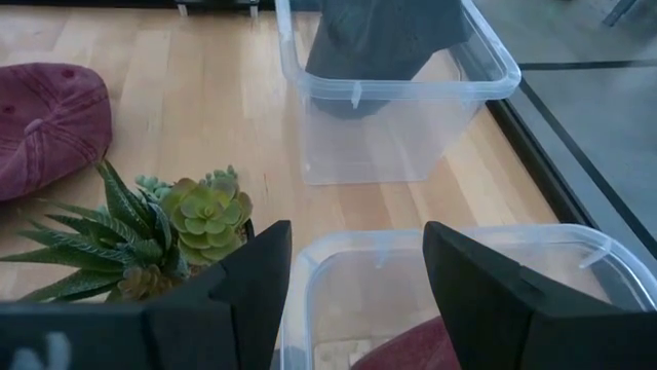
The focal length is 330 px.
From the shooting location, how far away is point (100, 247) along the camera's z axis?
0.629 ft

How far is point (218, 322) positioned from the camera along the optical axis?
0.053 m

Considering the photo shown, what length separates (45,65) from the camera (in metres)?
0.328

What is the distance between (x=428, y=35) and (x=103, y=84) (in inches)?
12.79

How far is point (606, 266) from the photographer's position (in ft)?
0.608

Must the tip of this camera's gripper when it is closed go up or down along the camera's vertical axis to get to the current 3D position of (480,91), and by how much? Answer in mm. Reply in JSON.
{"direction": "up", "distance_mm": 88}

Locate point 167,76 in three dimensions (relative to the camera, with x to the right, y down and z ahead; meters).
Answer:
(-0.208, -0.138, 0.431)

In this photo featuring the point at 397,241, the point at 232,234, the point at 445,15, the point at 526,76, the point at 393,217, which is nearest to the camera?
the point at 397,241

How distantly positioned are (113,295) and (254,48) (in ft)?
1.269

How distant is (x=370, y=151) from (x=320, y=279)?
0.183m

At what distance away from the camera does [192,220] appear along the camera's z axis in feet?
0.789

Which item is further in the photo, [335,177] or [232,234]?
[335,177]

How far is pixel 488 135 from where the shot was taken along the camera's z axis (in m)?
0.437

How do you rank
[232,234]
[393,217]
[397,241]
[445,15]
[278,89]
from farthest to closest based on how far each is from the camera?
[278,89] → [393,217] → [445,15] → [232,234] → [397,241]

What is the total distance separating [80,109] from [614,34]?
3.276m

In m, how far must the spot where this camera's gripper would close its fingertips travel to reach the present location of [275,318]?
0.037

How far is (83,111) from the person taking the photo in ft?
1.026

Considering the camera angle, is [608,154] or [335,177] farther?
[608,154]

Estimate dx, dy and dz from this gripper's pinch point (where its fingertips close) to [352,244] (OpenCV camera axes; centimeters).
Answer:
(0.1, 1.2, 5.7)

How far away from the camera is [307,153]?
1.054 feet

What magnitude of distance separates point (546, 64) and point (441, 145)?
2.306m

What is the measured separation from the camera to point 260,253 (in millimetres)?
81

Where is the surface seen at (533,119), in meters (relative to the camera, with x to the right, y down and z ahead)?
(1.106, -0.343, 1.792)

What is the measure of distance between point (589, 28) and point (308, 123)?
307.9cm

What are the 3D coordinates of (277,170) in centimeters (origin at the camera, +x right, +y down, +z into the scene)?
(-5.6, -1.4, 36.9)

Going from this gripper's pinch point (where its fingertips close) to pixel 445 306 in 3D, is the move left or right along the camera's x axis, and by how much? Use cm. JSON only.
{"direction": "right", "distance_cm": 2.1}

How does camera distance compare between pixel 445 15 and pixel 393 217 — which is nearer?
pixel 445 15
